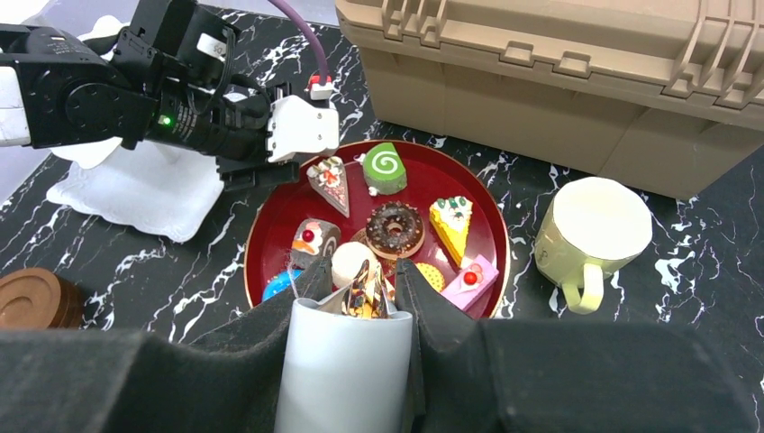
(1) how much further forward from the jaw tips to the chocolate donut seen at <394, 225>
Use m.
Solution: around 0.202 m
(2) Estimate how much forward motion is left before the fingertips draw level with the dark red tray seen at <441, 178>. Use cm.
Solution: around 27.5 cm
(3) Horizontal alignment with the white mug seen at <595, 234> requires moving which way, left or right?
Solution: right
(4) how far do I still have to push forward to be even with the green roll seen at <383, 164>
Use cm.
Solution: around 27.1 cm
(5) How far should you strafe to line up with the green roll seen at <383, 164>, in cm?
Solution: 1.2 cm right
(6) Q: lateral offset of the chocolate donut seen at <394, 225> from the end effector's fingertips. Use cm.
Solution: 2.4 cm right
